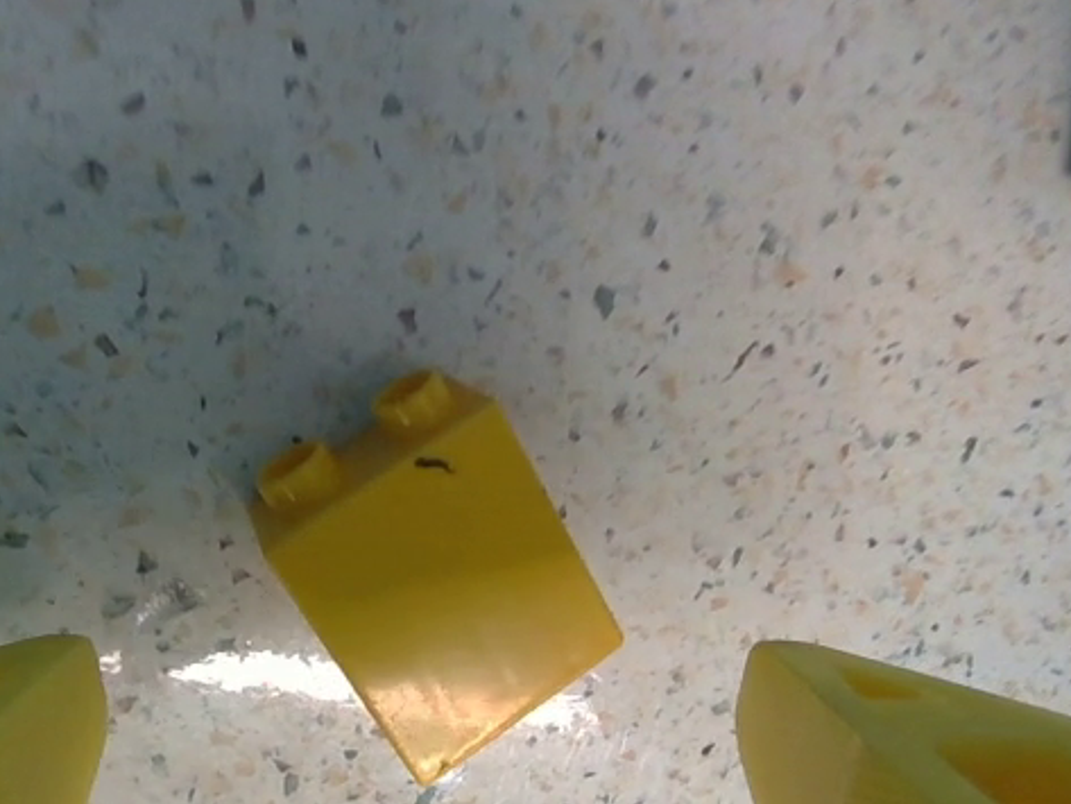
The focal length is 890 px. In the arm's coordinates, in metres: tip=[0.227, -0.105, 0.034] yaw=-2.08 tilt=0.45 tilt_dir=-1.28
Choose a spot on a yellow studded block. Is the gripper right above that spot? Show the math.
Yellow studded block: pixel (424, 553)
Where the gripper would land: (392, 641)
Gap right in the image ≈ 0.004 m
Gap up in the image ≈ 0.010 m
Image right, in the arm's axes = (cos(yaw), sin(yaw)) = (cos(-2.08), sin(-2.08)) = (-0.487, -0.873)
Image up, in the arm's axes = (-sin(yaw), cos(yaw)) = (0.873, -0.487)
Move = gap right × image right + gap up × image up = 0.004 × (-0.487, -0.873) + 0.010 × (0.873, -0.487) = (0.007, -0.008) m
New position = tip + move = (0.227, -0.105) + (0.007, -0.008) = (0.234, -0.113) m
Length of the move = √(0.007² + (-0.008)²) = 0.011 m
Lined up (within 0.02 m)? 0.011 < 0.02, so yes
